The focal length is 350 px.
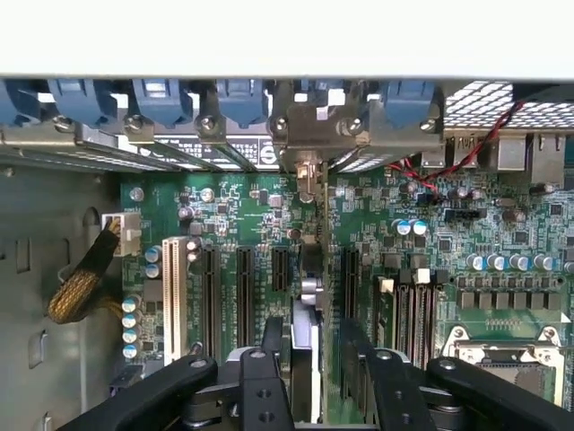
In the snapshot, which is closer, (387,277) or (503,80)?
(503,80)

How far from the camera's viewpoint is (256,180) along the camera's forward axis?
208 millimetres

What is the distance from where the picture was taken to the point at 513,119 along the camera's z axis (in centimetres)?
15.3

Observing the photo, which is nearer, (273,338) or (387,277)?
(273,338)

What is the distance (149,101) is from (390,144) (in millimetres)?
64

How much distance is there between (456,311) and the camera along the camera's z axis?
0.212 m

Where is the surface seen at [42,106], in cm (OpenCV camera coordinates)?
(-6.6, -3.1, 9.5)

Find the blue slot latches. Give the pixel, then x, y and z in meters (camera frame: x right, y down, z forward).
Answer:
[238, 94], at (-0.012, -0.030, 0.084)

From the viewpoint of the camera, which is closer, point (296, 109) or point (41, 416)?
point (296, 109)

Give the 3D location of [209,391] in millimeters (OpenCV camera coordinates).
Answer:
(-20, 45, 91)

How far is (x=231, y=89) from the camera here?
0.275 ft

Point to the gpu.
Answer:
[307,297]

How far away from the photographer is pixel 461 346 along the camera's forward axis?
209 millimetres

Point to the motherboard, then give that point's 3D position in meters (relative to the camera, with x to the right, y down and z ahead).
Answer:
[234, 225], at (-0.031, 0.004, 0.210)

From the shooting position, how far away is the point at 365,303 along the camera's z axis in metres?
0.212

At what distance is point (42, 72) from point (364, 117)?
0.073m

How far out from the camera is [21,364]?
5.61 inches

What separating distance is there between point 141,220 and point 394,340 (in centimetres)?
16.6

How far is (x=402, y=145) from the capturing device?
9.9 centimetres

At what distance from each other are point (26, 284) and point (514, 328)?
259mm
